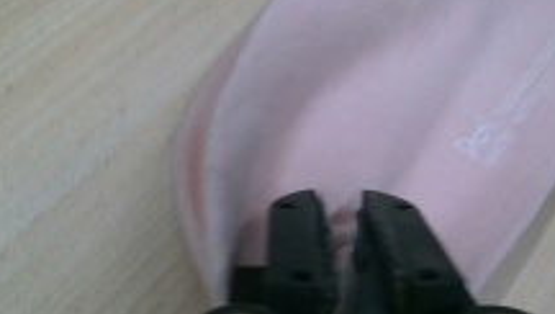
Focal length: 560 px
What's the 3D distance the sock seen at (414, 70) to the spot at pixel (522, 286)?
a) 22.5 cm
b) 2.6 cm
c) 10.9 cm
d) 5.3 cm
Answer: d
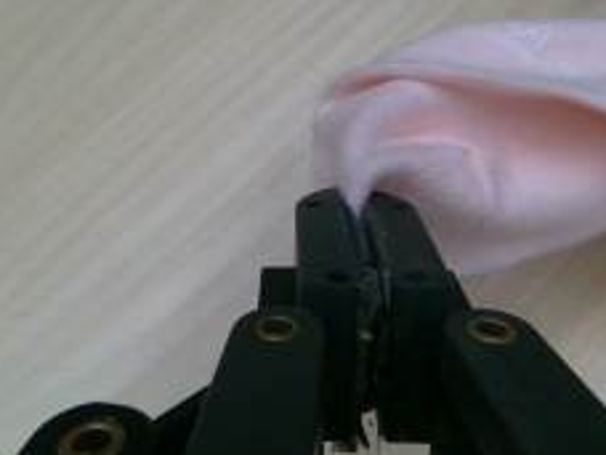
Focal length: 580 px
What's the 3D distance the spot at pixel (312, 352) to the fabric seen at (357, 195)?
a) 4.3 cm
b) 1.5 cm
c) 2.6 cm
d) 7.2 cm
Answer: a
